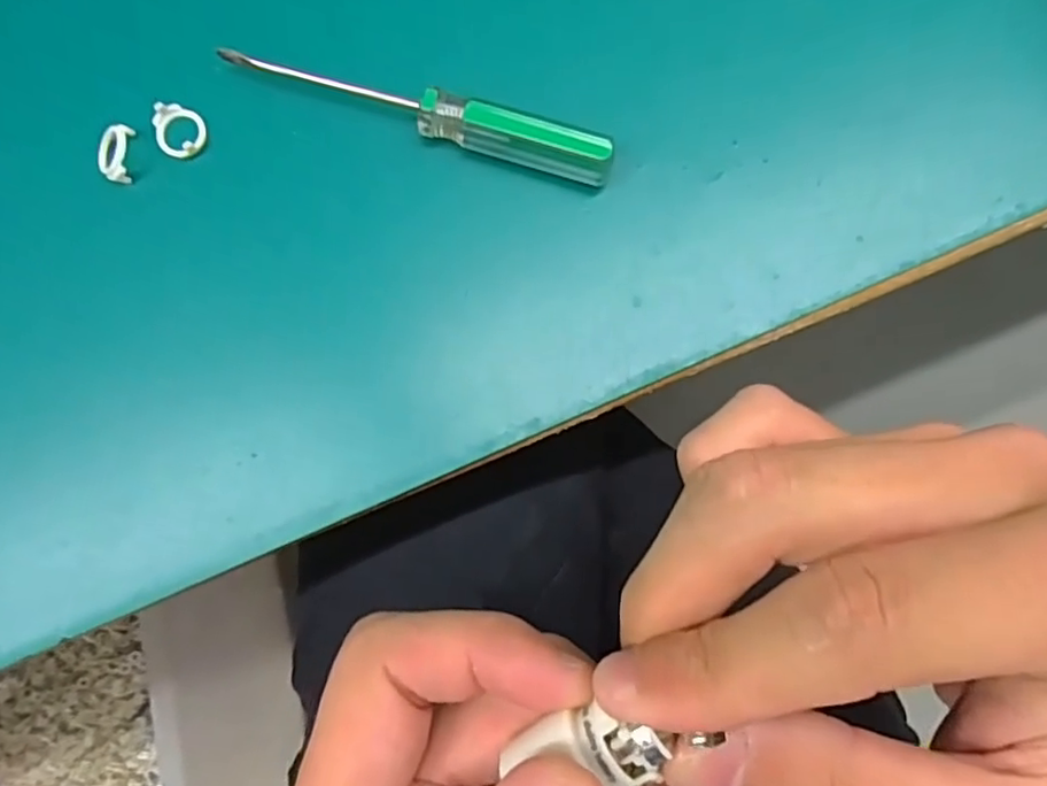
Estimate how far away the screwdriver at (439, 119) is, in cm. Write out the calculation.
Opposite edges: (217, 49), (611, 167)
Actual size parallel to the image plane ~ 11.8 cm
Apparent size = sqrt((611 - 217)**2 + (167 - 49)**2) = 411 px
Focal length ~ 690 px
Distance = focal length * actual size / apparent size = 690 * 11.8 / 411 = 19.8 cm
